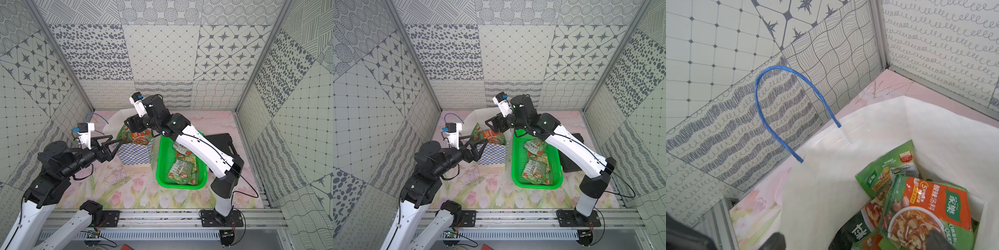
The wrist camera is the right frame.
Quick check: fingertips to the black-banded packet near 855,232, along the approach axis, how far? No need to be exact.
approx. 197 mm
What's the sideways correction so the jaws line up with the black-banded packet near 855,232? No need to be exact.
right by 4 mm
